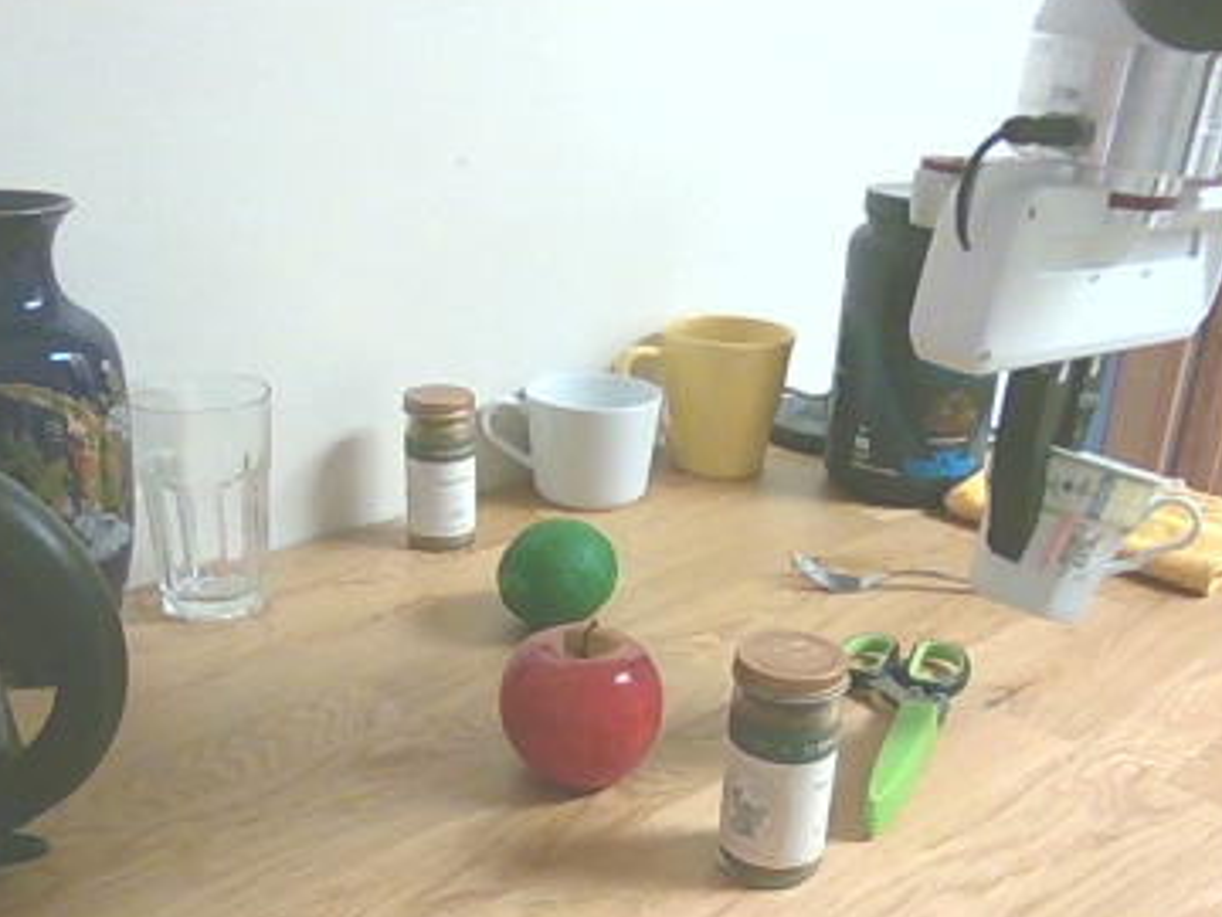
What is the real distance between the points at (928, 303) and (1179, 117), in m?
0.119
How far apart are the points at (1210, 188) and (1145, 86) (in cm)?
8.2
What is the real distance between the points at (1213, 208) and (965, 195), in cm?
17.0
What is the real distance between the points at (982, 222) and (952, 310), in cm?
3.5
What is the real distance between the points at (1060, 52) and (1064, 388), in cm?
14.1
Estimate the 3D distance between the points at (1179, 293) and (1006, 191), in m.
0.157
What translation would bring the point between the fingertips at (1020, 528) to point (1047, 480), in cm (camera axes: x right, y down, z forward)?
0.6, -2.1, -2.3
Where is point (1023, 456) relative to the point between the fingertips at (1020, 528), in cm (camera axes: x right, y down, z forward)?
-0.7, -3.1, -2.7
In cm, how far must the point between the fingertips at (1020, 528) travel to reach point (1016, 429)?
5.4
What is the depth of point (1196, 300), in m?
0.629
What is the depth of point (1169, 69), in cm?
51.2
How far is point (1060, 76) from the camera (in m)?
0.531
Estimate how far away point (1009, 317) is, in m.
0.529
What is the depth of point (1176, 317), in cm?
62.1
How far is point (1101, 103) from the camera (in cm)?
52.3
